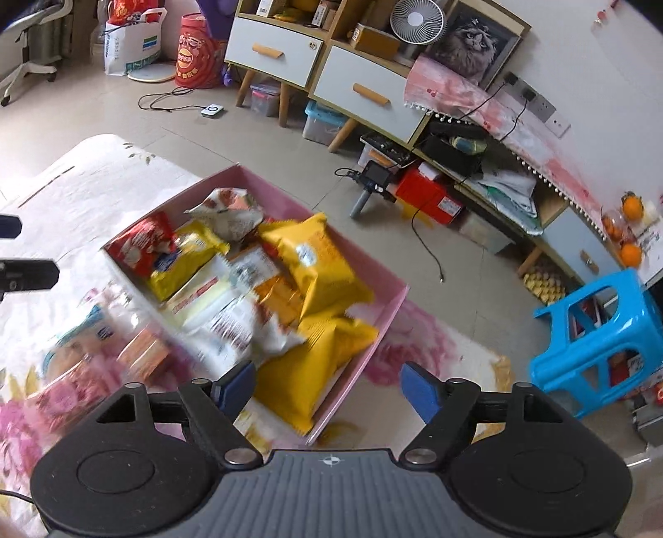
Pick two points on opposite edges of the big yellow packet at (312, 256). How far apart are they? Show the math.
Real size: about 9.9 cm
Edges: (295, 222), (341, 313)
Size in pixels = sqrt((341 - 295)^2 + (313 - 222)^2) = 102 px
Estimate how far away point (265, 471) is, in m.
0.05
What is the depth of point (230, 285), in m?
0.28
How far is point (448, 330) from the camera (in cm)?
37.1
